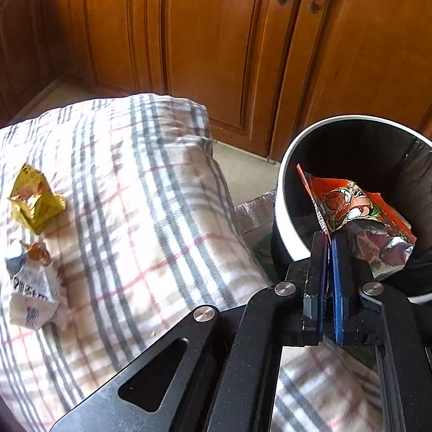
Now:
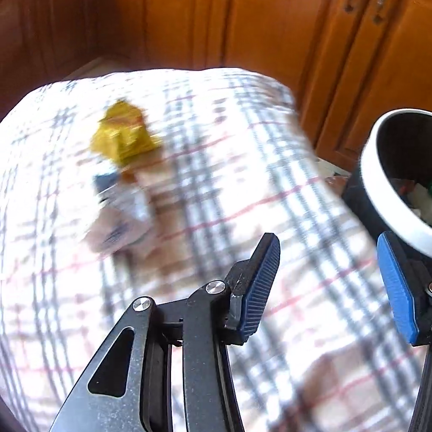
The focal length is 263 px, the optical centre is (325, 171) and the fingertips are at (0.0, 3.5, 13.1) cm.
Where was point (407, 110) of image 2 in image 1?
[338, 118]
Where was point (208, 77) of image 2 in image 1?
[113, 114]
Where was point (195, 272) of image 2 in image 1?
[104, 345]
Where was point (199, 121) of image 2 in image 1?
[98, 173]
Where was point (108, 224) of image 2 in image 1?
[21, 310]
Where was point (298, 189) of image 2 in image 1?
[187, 250]
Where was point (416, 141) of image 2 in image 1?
[357, 150]
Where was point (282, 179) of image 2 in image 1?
[171, 239]
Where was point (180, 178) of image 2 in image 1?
[84, 243]
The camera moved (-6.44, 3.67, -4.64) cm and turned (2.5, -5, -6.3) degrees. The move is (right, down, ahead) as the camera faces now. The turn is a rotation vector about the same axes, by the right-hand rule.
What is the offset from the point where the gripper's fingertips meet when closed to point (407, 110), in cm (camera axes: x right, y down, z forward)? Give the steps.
In image 1: (338, 118)
Lens distortion: too large to triangulate
Depth by eye ≈ 31.7 cm
Right of the camera ≈ 10.3 cm
Down from the camera ≈ -7.8 cm
From the fingertips = (right, down, depth) − fingertips = (10.3, -7.8, 31.7) − (0.0, 3.5, 13.1) = (10.3, -11.3, 18.6) cm
Is that point where the fingertips would close? no
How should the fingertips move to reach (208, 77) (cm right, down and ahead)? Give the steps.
In image 1: (113, 114)
Lens distortion: too large to triangulate
Depth by eye ≈ 28.2 cm
Right of the camera ≈ -14.2 cm
Down from the camera ≈ -11.5 cm
From the fingertips = (right, down, depth) − fingertips = (-14.2, -11.5, 28.2) − (0.0, 3.5, 13.1) = (-14.2, -15.0, 15.1) cm
Is that point where the fingertips would close? no
